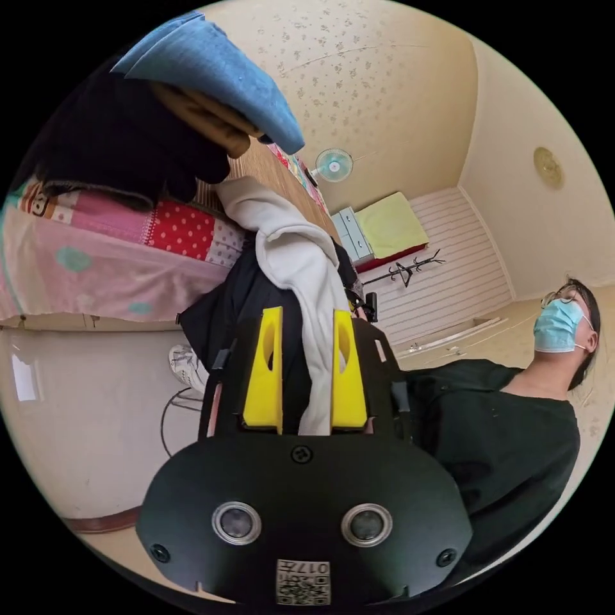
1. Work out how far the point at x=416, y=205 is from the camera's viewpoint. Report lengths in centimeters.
386.2 centimeters, roughly.
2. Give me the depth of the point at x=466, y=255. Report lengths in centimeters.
It's roughly 350.3 centimeters from the lens.
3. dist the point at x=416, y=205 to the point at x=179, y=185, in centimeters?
approx 546.3 centimeters
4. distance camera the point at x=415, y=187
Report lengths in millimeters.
I'd say 3445 millimeters.
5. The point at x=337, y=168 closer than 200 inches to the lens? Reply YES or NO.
YES
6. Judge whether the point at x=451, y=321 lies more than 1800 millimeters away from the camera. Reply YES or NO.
YES
